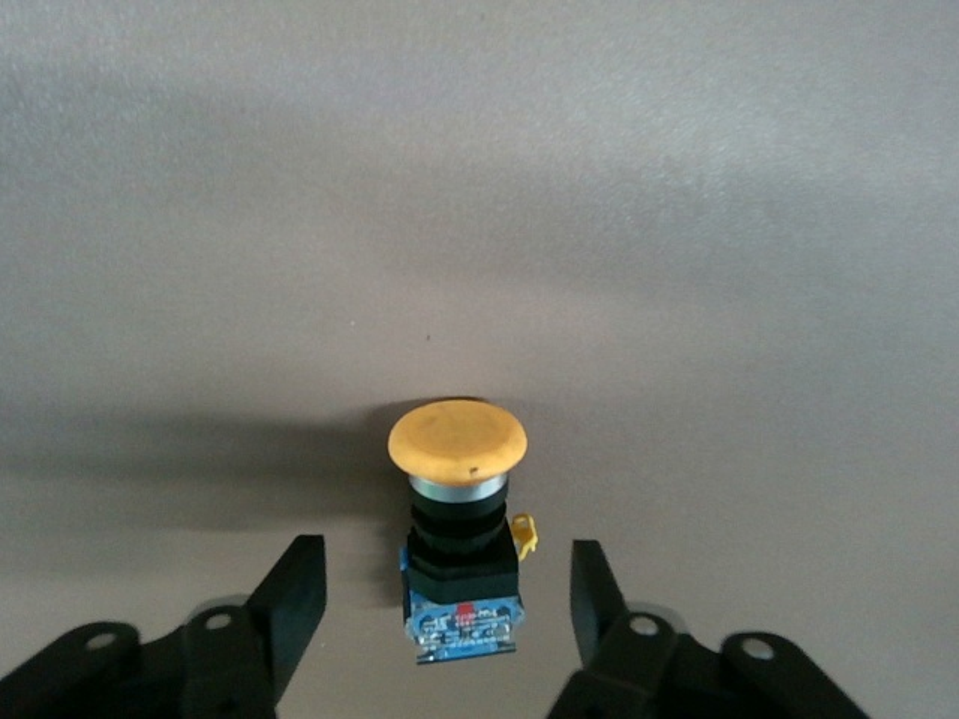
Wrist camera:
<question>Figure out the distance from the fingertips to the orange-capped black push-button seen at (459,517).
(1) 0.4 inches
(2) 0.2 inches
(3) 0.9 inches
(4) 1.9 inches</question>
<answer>(3)</answer>
